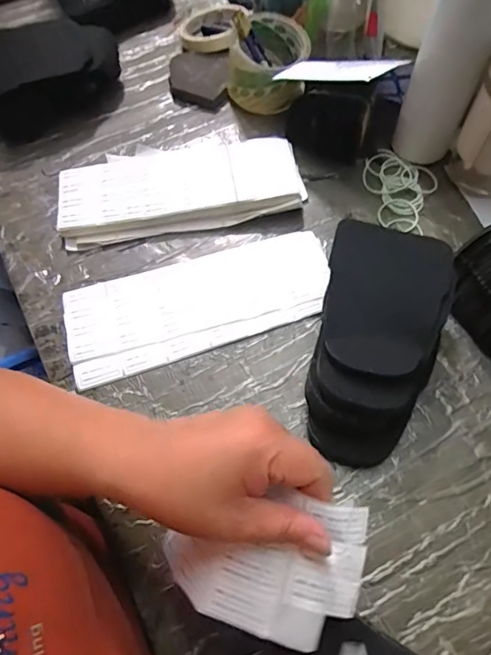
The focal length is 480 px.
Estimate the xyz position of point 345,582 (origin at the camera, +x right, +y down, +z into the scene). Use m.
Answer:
(0.056, 0.143, 0.269)

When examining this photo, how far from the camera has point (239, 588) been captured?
0.898 ft

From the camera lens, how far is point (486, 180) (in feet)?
1.682

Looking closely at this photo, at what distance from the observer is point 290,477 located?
0.830 feet

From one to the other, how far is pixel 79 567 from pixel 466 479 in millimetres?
305

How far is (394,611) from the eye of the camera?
35.8 centimetres

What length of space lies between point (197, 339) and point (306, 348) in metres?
0.104

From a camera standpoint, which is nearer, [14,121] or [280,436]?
[280,436]

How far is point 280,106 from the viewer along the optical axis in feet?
1.860

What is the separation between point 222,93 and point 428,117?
9.70 inches

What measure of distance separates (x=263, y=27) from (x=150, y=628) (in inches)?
24.25

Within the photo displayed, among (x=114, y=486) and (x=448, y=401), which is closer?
(x=114, y=486)

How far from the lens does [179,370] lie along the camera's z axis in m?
0.449

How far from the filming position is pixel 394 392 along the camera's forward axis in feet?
1.169

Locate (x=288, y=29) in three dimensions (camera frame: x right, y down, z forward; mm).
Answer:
(49, -344, 553)

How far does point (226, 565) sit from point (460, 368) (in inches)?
11.12

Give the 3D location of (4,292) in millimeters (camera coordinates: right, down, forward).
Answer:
(-424, -62, 840)

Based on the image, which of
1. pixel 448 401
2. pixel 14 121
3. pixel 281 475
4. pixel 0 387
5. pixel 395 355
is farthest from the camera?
pixel 14 121

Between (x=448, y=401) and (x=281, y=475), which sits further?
(x=448, y=401)

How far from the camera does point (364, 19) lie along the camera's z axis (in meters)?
0.542

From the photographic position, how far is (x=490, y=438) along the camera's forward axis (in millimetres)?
412

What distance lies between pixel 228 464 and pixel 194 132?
1.465ft

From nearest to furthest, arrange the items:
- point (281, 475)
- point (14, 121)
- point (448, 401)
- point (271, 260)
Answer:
point (281, 475), point (448, 401), point (271, 260), point (14, 121)
